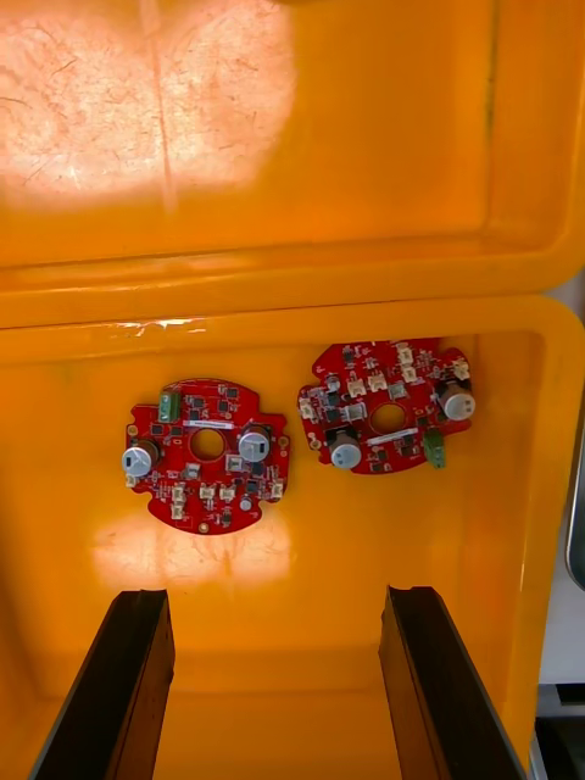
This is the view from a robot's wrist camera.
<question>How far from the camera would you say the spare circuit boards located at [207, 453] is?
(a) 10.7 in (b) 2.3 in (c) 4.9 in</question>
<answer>(a) 10.7 in</answer>
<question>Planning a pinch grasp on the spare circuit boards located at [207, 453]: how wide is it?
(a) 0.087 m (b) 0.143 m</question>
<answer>(a) 0.087 m</answer>
